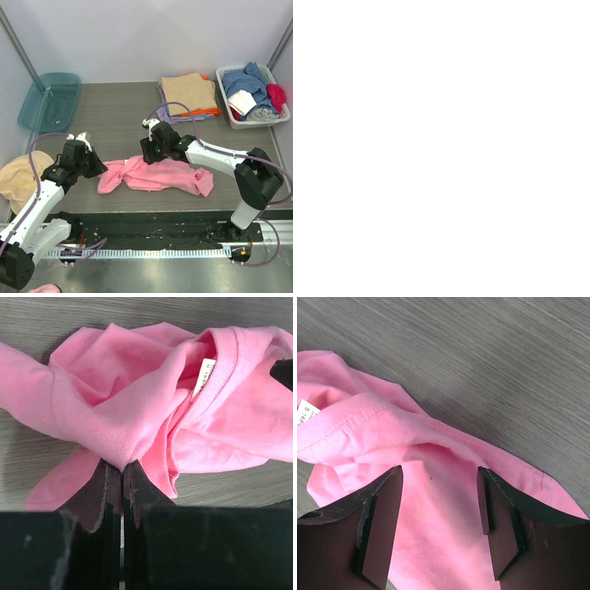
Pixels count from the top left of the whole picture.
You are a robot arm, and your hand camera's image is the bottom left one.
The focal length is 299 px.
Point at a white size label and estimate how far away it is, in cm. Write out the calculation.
Position in the image: (203, 376)
Edges: (197, 395), (210, 358)
Size in the image = sqrt((210 - 197)^2 + (395 - 358)^2) = 39 px
Actual size ≈ 2.5 cm
Depth = focal length * actual size / size in the image = 299 * 2.5 / 39 = 19.2 cm
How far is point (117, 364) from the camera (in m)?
0.227
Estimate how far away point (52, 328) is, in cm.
21.9
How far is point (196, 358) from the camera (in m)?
0.205
